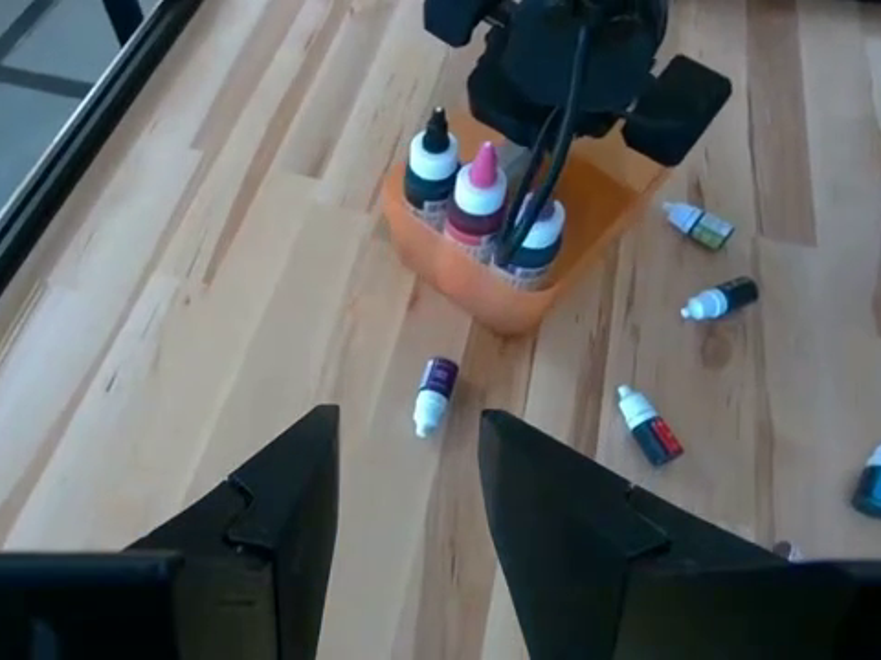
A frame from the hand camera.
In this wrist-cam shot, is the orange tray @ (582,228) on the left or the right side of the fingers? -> That's right.
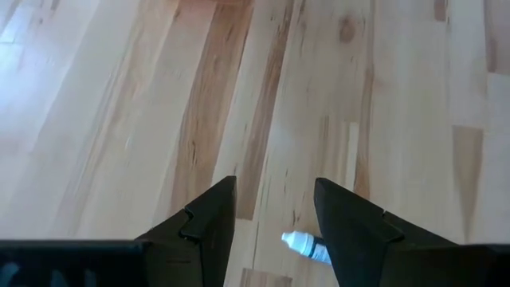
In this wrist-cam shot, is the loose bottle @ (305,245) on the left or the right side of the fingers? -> That's right.
